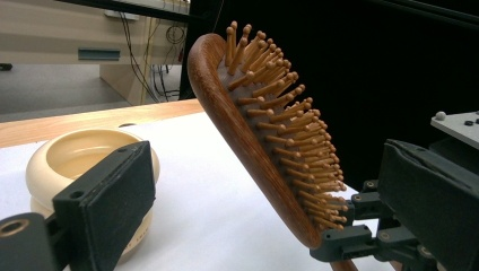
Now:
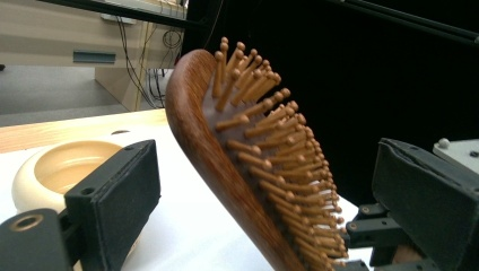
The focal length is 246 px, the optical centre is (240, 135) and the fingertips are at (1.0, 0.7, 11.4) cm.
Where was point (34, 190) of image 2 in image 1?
[47, 177]
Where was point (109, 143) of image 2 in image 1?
[118, 133]
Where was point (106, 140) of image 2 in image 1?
[115, 130]
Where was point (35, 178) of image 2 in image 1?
[48, 166]
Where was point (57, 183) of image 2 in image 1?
[70, 171]
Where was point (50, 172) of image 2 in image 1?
[62, 160]
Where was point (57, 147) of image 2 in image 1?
[67, 136]
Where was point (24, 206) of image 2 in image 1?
[37, 192]
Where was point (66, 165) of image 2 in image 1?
[77, 154]
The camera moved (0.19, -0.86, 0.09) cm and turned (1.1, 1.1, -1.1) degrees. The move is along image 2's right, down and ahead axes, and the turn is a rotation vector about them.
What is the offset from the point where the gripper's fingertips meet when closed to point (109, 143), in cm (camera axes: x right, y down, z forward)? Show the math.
In image 1: (118, 133)
Lens distortion: small
Corrected for the turn = (118, 133) rotated by (-1.1, -1.1, 1.1) degrees = (112, 135)
Shift in y = 135 - 143 = -8 px, too small to triangulate
Depth by eye ≈ 24.4 cm
Right of the camera = (x - centre x) · depth / focal length = (109 - 240) · 24.4 / 246 = -13.0 cm
Down from the camera = (y - centre y) · depth / focal length = (143 - 135) · 24.4 / 246 = 0.8 cm
From the fingertips = (right, down, depth) - fingertips = (-13.0, 0.8, 24.4) - (1.0, 0.7, 11.4) = (-14.0, 0.1, 13.0) cm
Between the fingers? no
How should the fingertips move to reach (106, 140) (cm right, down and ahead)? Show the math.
In image 1: (115, 130)
Lens distortion: small
Corrected for the turn = (115, 130) rotated by (-1.1, -1.1, 1.1) degrees = (109, 132)
Shift in y = 132 - 140 = -8 px, too small to triangulate
Depth by eye ≈ 24.6 cm
Right of the camera = (x - centre x) · depth / focal length = (106 - 240) · 24.6 / 246 = -13.4 cm
Down from the camera = (y - centre y) · depth / focal length = (140 - 135) · 24.6 / 246 = 0.5 cm
From the fingertips = (right, down, depth) - fingertips = (-13.4, 0.5, 24.6) - (1.0, 0.7, 11.4) = (-14.4, -0.2, 13.2) cm
Between the fingers? no
